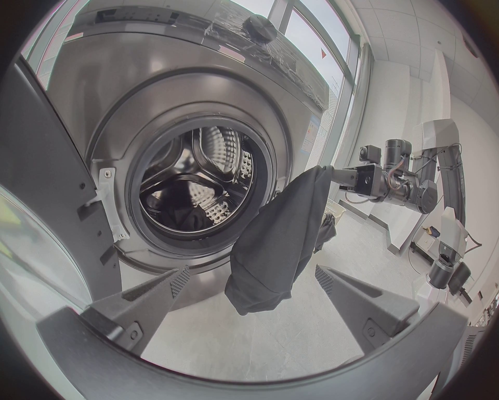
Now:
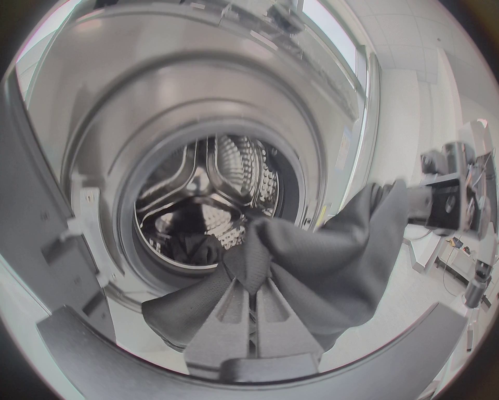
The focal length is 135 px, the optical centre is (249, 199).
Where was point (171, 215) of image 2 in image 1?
[160, 192]
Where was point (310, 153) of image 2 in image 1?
[277, 139]
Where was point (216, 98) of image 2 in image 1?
[200, 101]
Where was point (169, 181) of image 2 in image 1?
[158, 162]
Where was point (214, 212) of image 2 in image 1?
[199, 189]
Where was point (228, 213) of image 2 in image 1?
[212, 189]
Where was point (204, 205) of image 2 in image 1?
[190, 182]
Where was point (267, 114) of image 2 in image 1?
[239, 110]
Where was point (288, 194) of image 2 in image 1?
[259, 171]
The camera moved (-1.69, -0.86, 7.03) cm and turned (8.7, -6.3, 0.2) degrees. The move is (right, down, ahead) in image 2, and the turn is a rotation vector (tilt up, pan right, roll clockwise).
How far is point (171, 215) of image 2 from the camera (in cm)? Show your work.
In image 1: (160, 192)
Lens distortion: too large to triangulate
Depth by eye ≈ 42.7 cm
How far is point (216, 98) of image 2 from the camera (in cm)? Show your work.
In image 1: (200, 101)
Lens distortion: too large to triangulate
Depth by eye ≈ 12.4 cm
